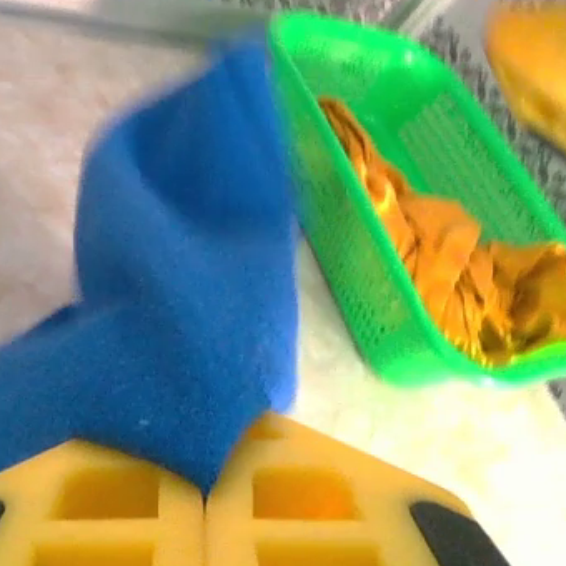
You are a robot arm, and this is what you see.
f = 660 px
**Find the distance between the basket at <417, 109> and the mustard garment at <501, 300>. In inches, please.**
About 9.4 in.

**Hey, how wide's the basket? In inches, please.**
About 14.1 in.

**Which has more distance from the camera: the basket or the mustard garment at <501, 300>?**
The basket.

